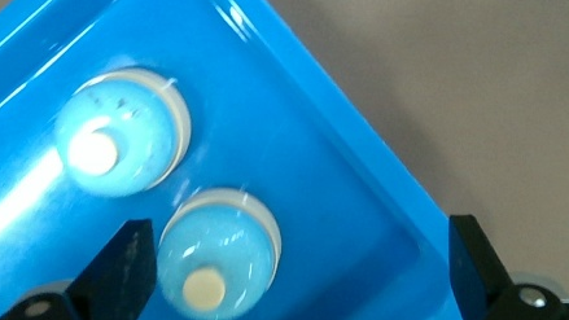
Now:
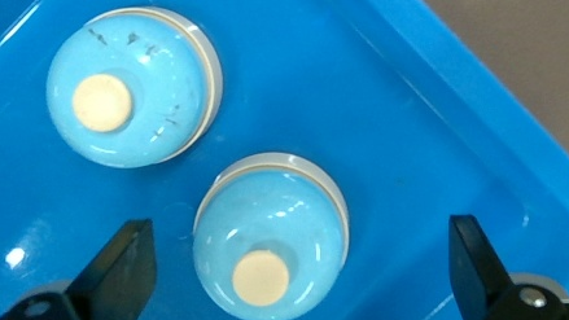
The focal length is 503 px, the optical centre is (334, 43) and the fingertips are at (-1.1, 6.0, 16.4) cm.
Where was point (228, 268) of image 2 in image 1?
[181, 280]
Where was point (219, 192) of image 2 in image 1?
[181, 218]
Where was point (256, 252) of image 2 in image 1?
[202, 270]
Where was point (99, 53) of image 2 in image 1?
[95, 114]
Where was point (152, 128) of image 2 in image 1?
[131, 171]
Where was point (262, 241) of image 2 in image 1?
[207, 262]
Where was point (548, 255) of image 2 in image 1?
[427, 291]
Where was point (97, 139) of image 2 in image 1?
[89, 178]
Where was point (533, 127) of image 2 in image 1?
[417, 195]
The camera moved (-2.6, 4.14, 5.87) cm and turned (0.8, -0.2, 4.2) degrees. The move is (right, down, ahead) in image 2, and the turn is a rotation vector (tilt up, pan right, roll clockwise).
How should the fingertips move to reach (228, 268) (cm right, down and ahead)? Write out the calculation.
In image 1: (181, 280)
Lens distortion: small
Without the rotation = (181, 280) rotated by (-0.8, 0.2, -4.2) degrees = (200, 299)
Parallax in y = 299 − 268 = 31 px
Pixels from centre = 299 − 43 = 256 px
Depth = (focal length × move down − pixels from centre × move ahead) ÷ parallax = (503 × 4.14 − 256 × 5.87) ÷ 31 = (2082.42 − 1502.72) ÷ 31 = 579.7 ÷ 31 = 18.7 cm
Right of the camera = (x − centre x) × depth ÷ focal length = (228 − 334) × 18.7 ÷ 503 = -3.9 cm
Down from the camera = (y − centre y) × depth ÷ focal length = (268 − 43) × 18.7 ÷ 503 = 8.4 cm
From the fingertips = (right, down, depth) − fingertips = (-3.9, 8.4, 18.7) − (-1.1, 6.0, 16.4) = (-2.8, 2.4, 2.3) cm
Between the fingers? no
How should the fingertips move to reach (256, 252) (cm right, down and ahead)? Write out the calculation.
In image 1: (202, 270)
Lens distortion: small
Without the rotation = (202, 270) rotated by (-0.8, 0.2, -4.2) degrees = (220, 287)
Parallax in x = 220 − 256 = -36 px
Pixels from centre = 220 − 334 = -114 px
Depth = (focal length × move right − pixels from centre × move ahead) ÷ parallax = (503 × (-2.6) − (-114) × 5.87) ÷ (-36) = (-1307.8 − (-669.18)) ÷ (-36) = -638.62 ÷ (-36) = 17.7 cm
Right of the camera = (x − centre x) × depth ÷ focal length = (256 − 334) × 17.7 ÷ 503 = -2.7 cm
Down from the camera = (y − centre y) × depth ÷ focal length = (252 − 43) × 17.7 ÷ 503 = 7.4 cm
From the fingertips = (right, down, depth) − fingertips = (-2.7, 7.4, 17.7) − (-1.1, 6.0, 16.4) = (-1.6, 1.4, 1.3) cm
Between the fingers? maybe
